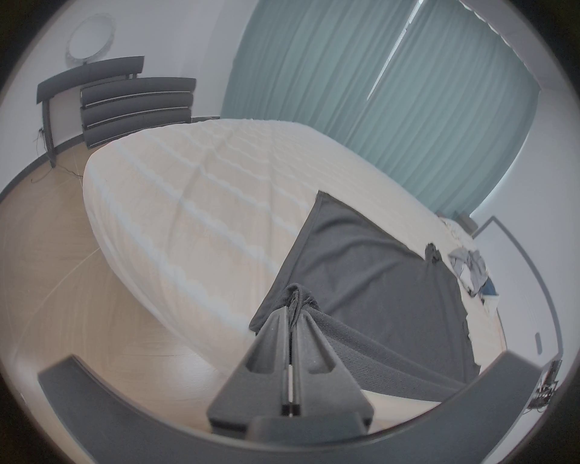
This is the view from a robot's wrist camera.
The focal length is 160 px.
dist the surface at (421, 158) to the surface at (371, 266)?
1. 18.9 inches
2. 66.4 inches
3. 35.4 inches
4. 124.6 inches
2.
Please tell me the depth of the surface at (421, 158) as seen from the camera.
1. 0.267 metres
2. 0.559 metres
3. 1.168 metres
3.
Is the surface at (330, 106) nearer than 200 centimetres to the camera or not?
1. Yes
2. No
1.
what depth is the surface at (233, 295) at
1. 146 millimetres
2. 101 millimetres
1.
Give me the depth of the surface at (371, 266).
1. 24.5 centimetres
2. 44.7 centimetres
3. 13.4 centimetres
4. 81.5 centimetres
1.
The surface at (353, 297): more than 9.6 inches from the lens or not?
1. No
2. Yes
1.
